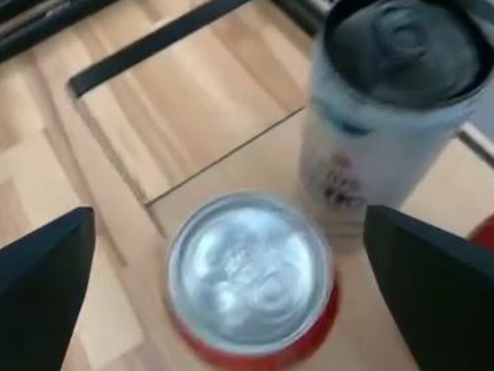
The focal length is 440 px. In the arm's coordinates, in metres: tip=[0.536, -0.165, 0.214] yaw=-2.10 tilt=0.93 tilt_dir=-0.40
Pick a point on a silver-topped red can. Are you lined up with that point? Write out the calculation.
Silver-topped red can: at (253, 281)
Spot straight below the gripper: (247, 271)
Gap right in the image ~ 0.002 m
Gap up in the image ~ -0.003 m
Image right, in the arm's axes = (cos(yaw), sin(yaw)) = (cos(-2.10), sin(-2.10)) = (-0.505, -0.863)
Image up, in the arm's axes = (-sin(yaw), cos(yaw)) = (0.863, -0.505)
Move = gap right * image right + gap up * image up = 0.002 * (-0.505, -0.863) + (-0.003) * (0.863, -0.505) = (-0.004, 0.000) m
Target = tip + move = (0.536, -0.165) + (-0.004, 0.000) = (0.532, -0.165) m
Distance to move = sqrt((-0.004)**2 + 0.000**2) = 0.004 m
Lined up (within 0.02 m)? 0.004 < 0.02, so yes
